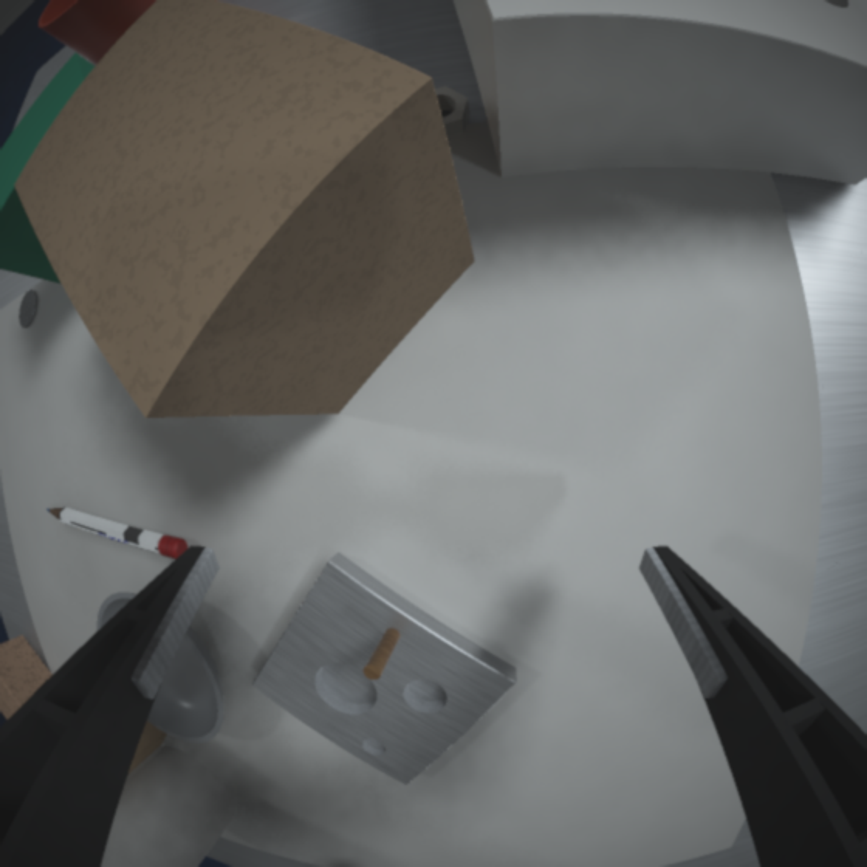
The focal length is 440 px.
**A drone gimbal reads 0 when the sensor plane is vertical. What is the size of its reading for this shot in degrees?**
80°

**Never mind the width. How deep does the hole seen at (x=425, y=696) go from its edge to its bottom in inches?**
0.3 inches

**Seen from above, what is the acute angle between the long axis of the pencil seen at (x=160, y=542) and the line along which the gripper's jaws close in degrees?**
3°

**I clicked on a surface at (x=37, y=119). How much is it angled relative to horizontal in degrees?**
0°

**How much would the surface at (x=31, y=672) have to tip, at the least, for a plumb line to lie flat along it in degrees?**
0°

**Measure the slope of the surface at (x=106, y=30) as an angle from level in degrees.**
89°

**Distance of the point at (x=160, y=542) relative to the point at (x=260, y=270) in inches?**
6.0 inches

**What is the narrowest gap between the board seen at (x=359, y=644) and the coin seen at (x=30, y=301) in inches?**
9.5 inches

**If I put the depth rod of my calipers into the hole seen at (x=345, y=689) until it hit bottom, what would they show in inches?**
0.3 inches

